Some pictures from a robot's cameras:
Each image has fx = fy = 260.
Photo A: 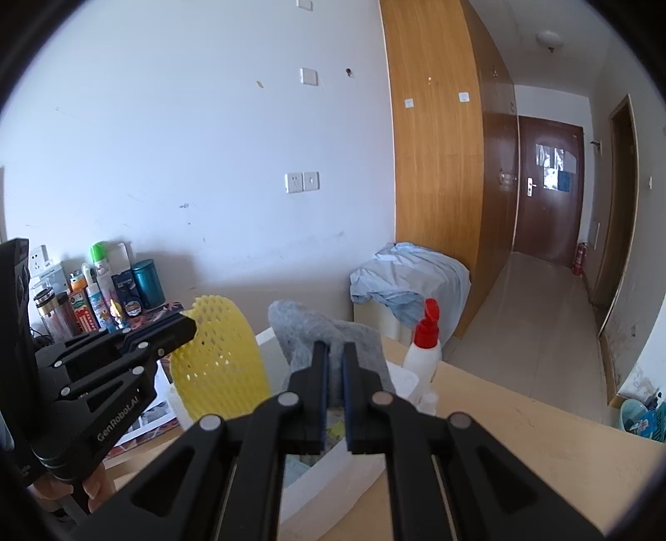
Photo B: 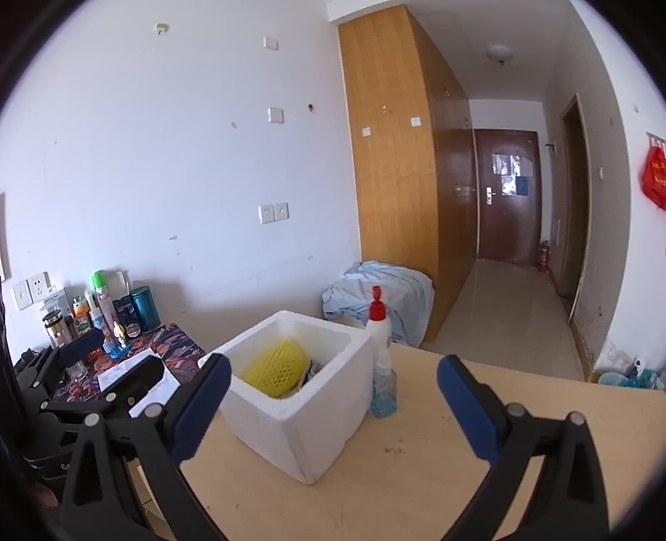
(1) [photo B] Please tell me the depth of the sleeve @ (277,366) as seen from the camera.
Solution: Close to 36.7 centimetres.
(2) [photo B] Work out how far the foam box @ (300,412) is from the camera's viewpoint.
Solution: The camera is 22.1 centimetres from the foam box @ (300,412).
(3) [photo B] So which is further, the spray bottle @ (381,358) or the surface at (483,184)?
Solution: The surface at (483,184) is further.
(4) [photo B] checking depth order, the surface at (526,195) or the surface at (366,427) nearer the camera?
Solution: The surface at (366,427) is closer to the camera.
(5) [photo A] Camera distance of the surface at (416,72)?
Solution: The camera is 109.0 centimetres from the surface at (416,72).
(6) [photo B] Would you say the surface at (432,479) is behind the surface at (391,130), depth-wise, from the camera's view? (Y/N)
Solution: N
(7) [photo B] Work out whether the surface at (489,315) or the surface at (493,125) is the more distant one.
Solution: The surface at (493,125) is more distant.
